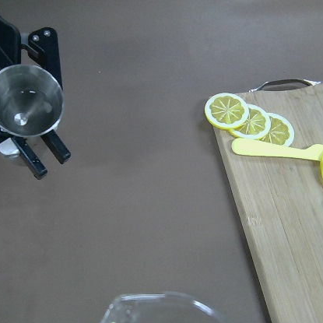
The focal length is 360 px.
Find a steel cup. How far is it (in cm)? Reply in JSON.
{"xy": [25, 98], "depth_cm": 25.6}
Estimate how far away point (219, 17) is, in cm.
58.6
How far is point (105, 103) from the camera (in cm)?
50.9
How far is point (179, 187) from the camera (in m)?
0.462
